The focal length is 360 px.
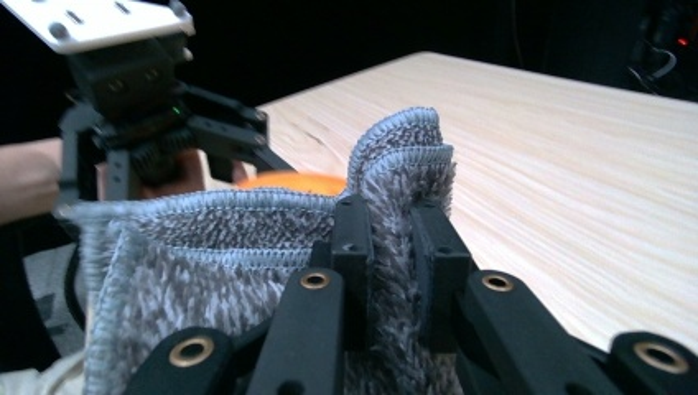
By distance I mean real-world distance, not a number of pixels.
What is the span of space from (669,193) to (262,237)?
32.3cm

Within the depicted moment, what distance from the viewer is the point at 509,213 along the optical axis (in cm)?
28.5

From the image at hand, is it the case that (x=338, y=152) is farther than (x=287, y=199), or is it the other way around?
(x=338, y=152)

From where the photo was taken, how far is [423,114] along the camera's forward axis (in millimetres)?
109

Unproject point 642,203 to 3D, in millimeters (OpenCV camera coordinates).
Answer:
(225, 5, 271)

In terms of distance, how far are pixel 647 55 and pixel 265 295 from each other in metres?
1.826

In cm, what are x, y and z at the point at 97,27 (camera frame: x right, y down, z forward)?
(-12.3, -8.4, 17.5)

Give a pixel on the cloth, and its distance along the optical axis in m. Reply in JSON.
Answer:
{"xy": [204, 272], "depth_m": 0.098}

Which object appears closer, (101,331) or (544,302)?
(101,331)

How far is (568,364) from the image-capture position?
0.049 meters

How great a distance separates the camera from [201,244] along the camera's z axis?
104mm

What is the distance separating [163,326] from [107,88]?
0.512 ft

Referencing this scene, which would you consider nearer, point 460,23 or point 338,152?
point 338,152

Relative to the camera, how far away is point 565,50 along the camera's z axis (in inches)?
53.81

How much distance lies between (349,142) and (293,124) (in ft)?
0.372

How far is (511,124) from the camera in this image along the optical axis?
406mm

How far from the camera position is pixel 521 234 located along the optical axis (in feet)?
0.867

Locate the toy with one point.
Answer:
(288,181)

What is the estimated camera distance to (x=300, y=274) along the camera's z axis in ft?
0.234
